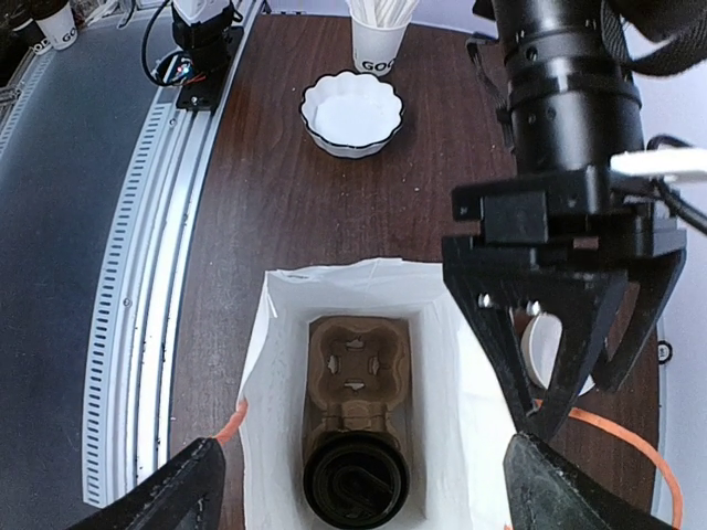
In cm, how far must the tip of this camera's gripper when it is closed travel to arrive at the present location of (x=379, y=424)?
33.4

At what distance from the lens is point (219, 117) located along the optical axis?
1.646 ft

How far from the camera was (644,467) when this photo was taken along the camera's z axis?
39.7cm

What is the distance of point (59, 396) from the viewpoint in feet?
1.195

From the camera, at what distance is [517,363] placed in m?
0.130

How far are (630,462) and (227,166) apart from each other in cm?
72.8

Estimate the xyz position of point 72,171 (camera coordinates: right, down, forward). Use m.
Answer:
(-0.450, -0.142, 0.457)

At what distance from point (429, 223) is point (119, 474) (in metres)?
0.516

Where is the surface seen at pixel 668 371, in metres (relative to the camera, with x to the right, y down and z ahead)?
(0.510, 0.179, 0.451)

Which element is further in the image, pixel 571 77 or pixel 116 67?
pixel 116 67

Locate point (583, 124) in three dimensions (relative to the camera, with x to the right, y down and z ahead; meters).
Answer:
(0.077, -0.048, 0.107)

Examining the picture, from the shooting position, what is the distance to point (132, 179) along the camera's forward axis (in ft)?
1.511

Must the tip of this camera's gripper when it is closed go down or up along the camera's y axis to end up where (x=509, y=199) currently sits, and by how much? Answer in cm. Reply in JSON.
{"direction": "up", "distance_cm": 7.4}

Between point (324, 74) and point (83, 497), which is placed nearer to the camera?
point (83, 497)

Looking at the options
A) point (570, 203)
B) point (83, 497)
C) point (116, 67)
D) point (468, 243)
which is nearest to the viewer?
point (570, 203)

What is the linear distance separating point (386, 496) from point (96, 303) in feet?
1.367

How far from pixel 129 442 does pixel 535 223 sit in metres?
0.483

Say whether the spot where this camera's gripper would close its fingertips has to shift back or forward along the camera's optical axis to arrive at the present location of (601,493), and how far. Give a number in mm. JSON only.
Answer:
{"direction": "back", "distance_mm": 36}

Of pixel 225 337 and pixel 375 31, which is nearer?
pixel 225 337

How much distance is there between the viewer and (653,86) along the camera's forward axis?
493 mm

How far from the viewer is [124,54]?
0.532 meters

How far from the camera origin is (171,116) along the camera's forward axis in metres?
0.495

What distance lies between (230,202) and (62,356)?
317mm

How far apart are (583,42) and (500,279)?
0.094 m

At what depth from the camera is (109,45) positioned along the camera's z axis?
0.539 meters

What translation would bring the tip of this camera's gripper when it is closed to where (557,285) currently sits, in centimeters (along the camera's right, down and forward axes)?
(5.6, -4.8, 0.6)

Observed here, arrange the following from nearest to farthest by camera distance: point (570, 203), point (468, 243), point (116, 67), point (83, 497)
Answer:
point (570, 203) → point (468, 243) → point (83, 497) → point (116, 67)
